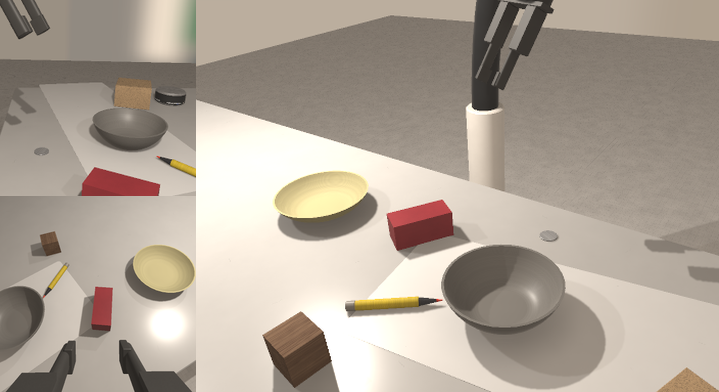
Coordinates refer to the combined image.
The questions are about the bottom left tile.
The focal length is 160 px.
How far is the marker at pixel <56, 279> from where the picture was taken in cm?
40.7 cm
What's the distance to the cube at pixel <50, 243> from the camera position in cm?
42.5 cm
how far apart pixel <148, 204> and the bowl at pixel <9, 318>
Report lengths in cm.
59.3 cm
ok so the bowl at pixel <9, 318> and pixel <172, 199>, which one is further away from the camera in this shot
Pixel <172, 199>
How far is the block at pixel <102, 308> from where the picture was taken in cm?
33.6 cm
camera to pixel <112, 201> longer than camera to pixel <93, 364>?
Yes
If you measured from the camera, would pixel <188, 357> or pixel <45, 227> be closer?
Pixel <188, 357>
